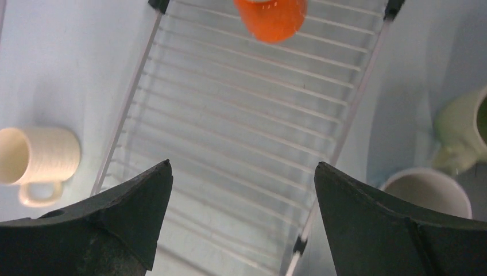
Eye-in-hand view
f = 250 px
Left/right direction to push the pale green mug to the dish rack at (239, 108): left.
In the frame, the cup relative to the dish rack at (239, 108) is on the left.
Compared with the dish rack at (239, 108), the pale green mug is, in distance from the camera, closer.
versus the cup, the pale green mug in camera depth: closer
